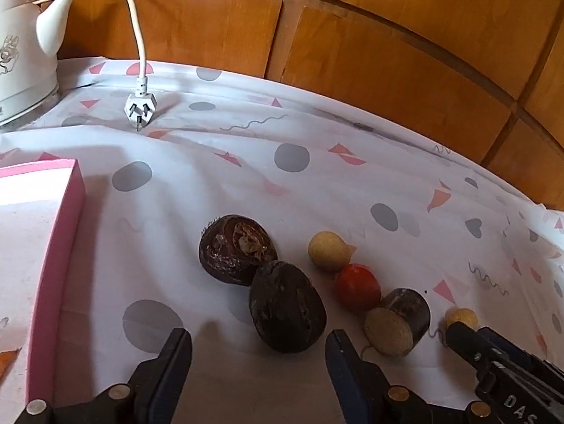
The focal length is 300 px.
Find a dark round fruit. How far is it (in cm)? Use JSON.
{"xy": [288, 310], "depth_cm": 13.4}
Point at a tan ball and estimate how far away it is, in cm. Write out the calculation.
Position in the image: (327, 249)
Edge pixels: (315, 265), (342, 238)
Apparent size = sqrt((342 - 315)^2 + (265 - 238)^2) = 38 px
True size: about 2.4 cm
Distance = focal length * true size / apparent size = 300 * 2.4 / 38 = 18.9 cm
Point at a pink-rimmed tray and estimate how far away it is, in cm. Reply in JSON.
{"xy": [23, 217], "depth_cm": 15.7}
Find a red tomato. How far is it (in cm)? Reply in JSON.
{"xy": [357, 289], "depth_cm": 16.7}
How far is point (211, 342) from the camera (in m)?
0.14
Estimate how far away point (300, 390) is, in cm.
13.7
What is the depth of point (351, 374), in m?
0.09
